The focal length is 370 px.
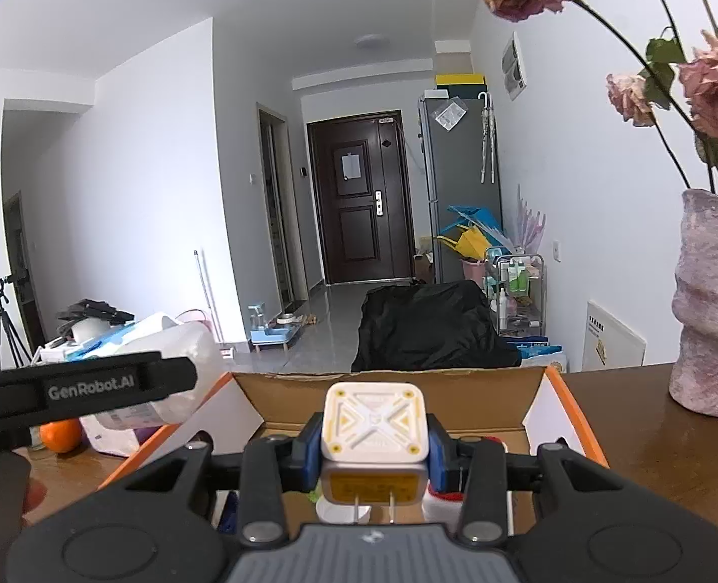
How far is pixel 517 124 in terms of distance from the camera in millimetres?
1957

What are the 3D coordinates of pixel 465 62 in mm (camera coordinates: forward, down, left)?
(2998, -2230, -973)

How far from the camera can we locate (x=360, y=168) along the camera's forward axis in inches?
176.83

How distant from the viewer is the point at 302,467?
0.288 ft

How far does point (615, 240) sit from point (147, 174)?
3052 mm

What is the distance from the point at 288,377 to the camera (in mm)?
370

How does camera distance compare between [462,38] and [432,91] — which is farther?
[462,38]

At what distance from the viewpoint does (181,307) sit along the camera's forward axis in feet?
9.100

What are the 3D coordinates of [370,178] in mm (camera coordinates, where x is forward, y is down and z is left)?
(4504, -1407, -137)

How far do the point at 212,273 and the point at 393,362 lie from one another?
6.084ft

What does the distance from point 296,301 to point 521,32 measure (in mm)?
3288

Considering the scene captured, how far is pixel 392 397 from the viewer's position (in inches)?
4.80

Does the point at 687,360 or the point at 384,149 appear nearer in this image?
the point at 687,360

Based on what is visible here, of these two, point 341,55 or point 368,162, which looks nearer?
point 341,55

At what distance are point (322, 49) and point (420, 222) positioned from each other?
2.375 metres

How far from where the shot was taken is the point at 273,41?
2.973 metres

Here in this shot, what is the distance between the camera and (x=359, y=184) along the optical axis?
4538 millimetres
